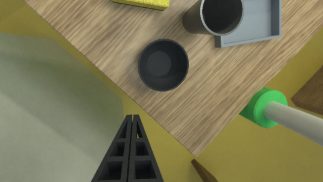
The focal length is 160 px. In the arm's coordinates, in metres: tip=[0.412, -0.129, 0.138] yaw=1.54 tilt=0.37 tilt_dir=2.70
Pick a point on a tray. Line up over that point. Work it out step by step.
Tray: at (256, 19)
Where the gripper would land: (125, 82)
Offset right in the image ≈ 0.281 m
Offset up in the image ≈ 0.122 m
Image right, in the arm's axes = (cos(yaw), sin(yaw)) = (cos(1.54), sin(1.54)) = (0.031, 1.000)
Image up, in the arm's axes = (-sin(yaw), cos(yaw)) = (-1.000, 0.031)
Move = offset right × image right + offset up × image up = 0.281 × (0.031, 1.000) + 0.122 × (-1.000, 0.031) = (-0.113, 0.285) m
New position = tip + move = (0.412, -0.129) + (-0.113, 0.285) = (0.299, 0.156) m
Distance to move = √((-0.113)² + 0.285²) = 0.307 m
Lined up before moving (within 0.02 m)? 0.307 ≥ 0.02, so no
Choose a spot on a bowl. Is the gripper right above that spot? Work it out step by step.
Bowl: at (163, 65)
Where the gripper would land: (125, 82)
Offset right in the image ≈ 0.077 m
Offset up in the image ≈ 0.030 m
Image right, in the arm's axes = (cos(yaw), sin(yaw)) = (cos(1.54), sin(1.54)) = (0.031, 1.000)
Image up, in the arm's axes = (-sin(yaw), cos(yaw)) = (-1.000, 0.031)
Move = offset right × image right + offset up × image up = 0.077 × (0.031, 1.000) + 0.030 × (-1.000, 0.031) = (-0.028, 0.078) m
New position = tip + move = (0.412, -0.129) + (-0.028, 0.078) = (0.384, -0.051) m
Distance to move = √((-0.028)² + 0.078²) = 0.083 m
Lined up (within 0.02 m)? 0.083 ≥ 0.02, so no
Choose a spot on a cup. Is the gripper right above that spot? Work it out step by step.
Cup: at (215, 12)
Where the gripper would land: (125, 82)
Offset right in the image ≈ 0.164 m
Offset up in the image ≈ 0.126 m
Image right, in the arm's axes = (cos(yaw), sin(yaw)) = (cos(1.54), sin(1.54)) = (0.031, 1.000)
Image up, in the arm's axes = (-sin(yaw), cos(yaw)) = (-1.000, 0.031)
Move = offset right × image right + offset up × image up = 0.164 × (0.031, 1.000) + 0.126 × (-1.000, 0.031) = (-0.121, 0.168) m
New position = tip + move = (0.412, -0.129) + (-0.121, 0.168) = (0.291, 0.039) m
Distance to move = √((-0.121)² + 0.168²) = 0.207 m
Lined up (within 0.02 m)? 0.207 ≥ 0.02, so no
